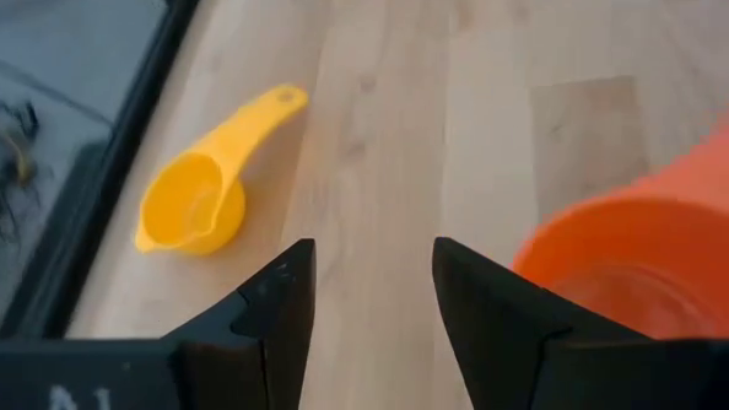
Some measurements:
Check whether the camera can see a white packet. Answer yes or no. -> No
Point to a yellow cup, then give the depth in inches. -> (199, 198), 10.1 inches
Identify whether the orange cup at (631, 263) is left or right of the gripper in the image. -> From what I can see, right.
